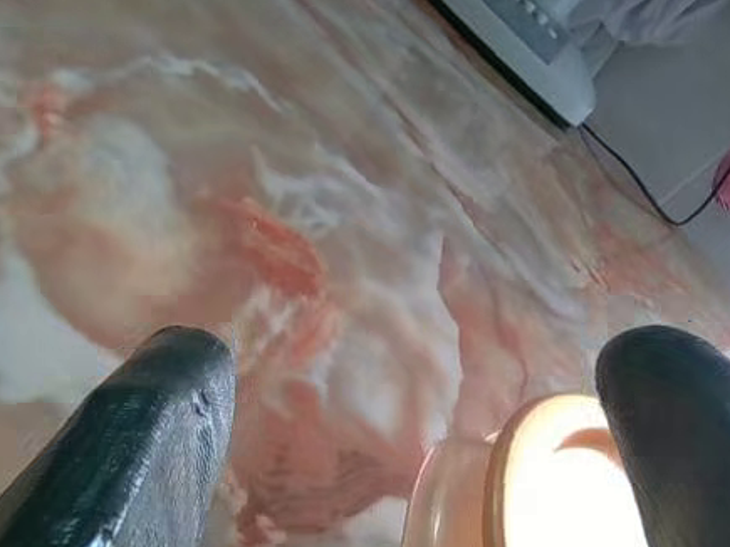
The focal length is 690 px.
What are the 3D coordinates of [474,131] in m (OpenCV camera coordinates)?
(0.077, -0.100, 0.488)

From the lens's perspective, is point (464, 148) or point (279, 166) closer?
point (279, 166)

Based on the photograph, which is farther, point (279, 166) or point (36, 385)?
point (279, 166)

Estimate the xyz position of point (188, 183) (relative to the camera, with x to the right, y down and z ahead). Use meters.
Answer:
(-0.056, -0.028, 0.219)

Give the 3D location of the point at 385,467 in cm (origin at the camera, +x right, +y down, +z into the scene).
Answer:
(0.6, 5.7, 19.5)

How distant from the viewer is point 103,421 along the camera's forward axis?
69 millimetres

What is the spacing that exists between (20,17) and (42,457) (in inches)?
7.74

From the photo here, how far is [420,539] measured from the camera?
0.409 feet

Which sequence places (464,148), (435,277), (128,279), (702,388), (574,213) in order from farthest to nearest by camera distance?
(574,213)
(464,148)
(435,277)
(128,279)
(702,388)

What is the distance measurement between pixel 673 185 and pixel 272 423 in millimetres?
844

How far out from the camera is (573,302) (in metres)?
0.40

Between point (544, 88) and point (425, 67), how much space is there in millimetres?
216

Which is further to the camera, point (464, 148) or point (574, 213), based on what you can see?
point (574, 213)

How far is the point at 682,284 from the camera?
2.022 feet

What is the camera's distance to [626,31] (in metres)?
0.93

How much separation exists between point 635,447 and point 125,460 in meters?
0.07

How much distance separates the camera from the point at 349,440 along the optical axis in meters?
0.19

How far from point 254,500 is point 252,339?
50 millimetres

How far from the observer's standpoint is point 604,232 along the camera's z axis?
554mm

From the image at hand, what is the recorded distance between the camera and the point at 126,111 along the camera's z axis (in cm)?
22.2

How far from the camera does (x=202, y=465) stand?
0.277 ft

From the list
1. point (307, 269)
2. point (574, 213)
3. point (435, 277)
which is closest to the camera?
point (307, 269)

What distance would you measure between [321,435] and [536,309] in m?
0.20
